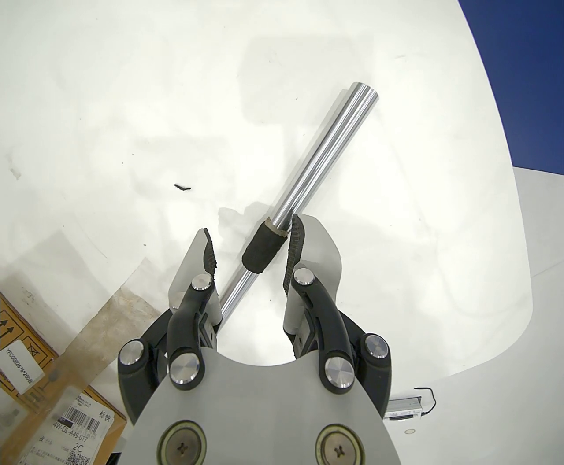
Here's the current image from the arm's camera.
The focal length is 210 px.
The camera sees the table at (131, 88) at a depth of 11.9 cm.
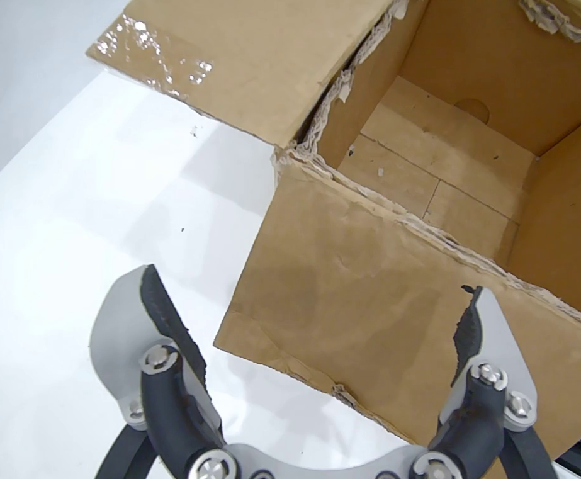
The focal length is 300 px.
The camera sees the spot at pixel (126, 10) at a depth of 17.2 cm.
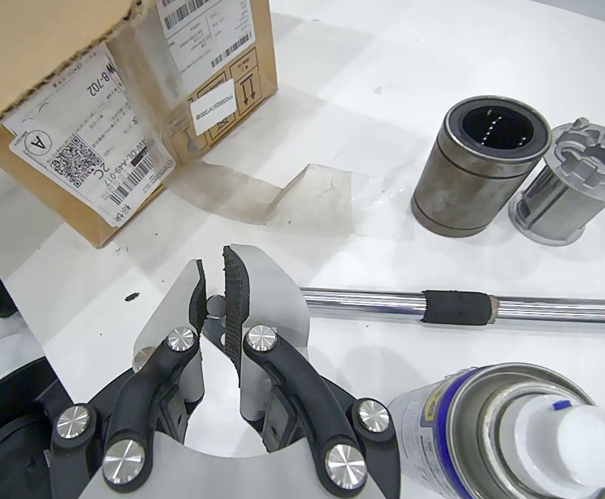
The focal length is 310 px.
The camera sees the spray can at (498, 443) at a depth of 7.8 cm.
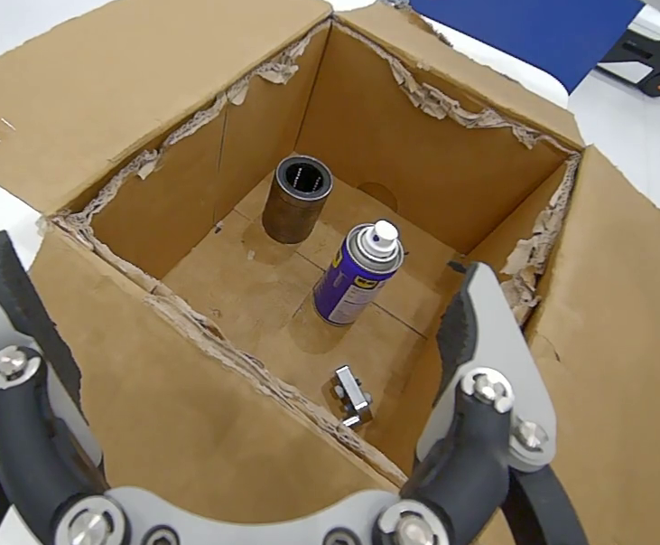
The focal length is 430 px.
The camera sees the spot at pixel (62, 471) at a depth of 6.4 cm.
